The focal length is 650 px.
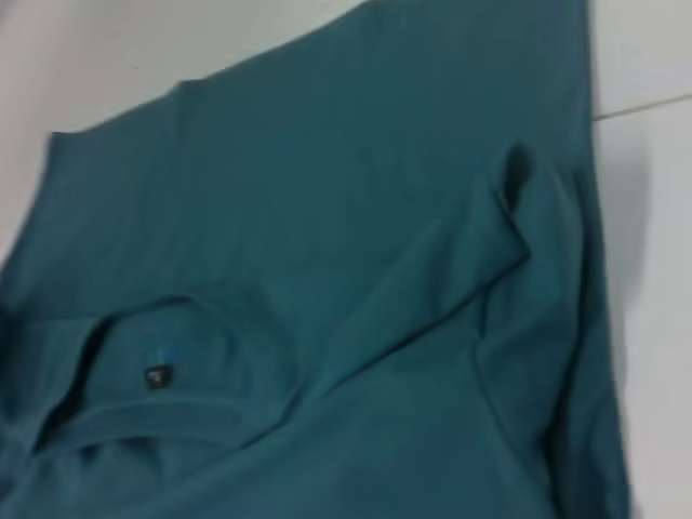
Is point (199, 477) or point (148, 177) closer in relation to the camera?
point (199, 477)

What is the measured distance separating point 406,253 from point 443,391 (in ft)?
0.30

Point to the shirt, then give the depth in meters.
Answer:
[324,162], 0.463 meters

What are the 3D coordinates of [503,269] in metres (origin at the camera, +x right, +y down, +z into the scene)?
(0.077, 0.004, 0.337)

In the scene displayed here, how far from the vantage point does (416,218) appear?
0.39 meters

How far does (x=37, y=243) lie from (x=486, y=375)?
1.567 feet

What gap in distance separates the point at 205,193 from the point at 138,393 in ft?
0.54

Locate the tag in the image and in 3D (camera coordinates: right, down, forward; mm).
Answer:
[158,376], at (-129, 76, 438)

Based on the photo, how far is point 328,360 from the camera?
0.37m

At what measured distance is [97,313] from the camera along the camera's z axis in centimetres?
51.2

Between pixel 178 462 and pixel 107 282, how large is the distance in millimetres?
192

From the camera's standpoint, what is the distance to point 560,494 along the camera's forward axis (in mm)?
271

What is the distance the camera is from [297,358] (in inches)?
15.03

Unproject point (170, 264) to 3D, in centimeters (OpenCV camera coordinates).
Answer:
(-13.7, 0.1, 49.6)

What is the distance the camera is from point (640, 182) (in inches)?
12.85

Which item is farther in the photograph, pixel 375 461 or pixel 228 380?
pixel 228 380

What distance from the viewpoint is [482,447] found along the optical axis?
0.29 m

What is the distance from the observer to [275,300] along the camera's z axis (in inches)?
16.41
